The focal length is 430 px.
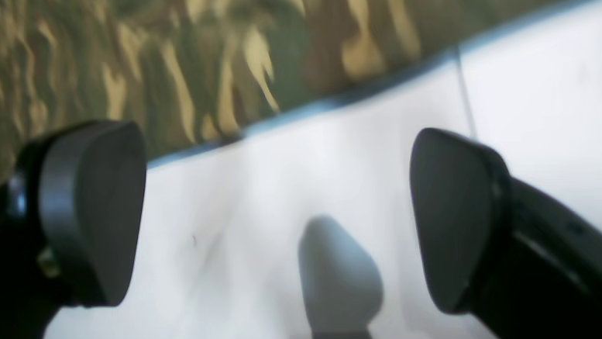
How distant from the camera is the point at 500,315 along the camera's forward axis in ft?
0.23

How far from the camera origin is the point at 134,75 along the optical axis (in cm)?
25.5

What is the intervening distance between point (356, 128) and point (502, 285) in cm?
10.7

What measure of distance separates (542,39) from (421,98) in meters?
0.04

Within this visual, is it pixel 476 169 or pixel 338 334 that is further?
pixel 338 334

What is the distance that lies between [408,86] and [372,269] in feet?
0.23

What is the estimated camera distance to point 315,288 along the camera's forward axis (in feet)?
0.57

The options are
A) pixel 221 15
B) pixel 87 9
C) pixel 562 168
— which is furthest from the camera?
pixel 87 9

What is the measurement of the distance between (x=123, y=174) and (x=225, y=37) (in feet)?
0.46

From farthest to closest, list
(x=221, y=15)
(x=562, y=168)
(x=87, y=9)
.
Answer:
1. (x=87, y=9)
2. (x=221, y=15)
3. (x=562, y=168)

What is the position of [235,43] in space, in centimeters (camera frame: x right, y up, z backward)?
(-3.2, 6.0, -20.5)

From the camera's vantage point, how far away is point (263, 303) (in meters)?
0.19

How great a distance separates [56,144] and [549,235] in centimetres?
7.9

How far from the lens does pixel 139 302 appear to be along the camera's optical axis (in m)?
0.25

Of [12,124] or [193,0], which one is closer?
[193,0]

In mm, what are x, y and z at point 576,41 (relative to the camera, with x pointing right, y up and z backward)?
(81, 38, -134)

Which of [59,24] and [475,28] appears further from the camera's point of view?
[59,24]

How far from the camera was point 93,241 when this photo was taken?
70 mm

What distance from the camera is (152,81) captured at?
244 millimetres

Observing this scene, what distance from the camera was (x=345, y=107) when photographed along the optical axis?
0.18 metres

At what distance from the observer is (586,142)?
128mm

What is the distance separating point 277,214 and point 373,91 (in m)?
0.07

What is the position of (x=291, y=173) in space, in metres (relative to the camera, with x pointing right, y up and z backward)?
(-0.004, -0.002, -0.188)
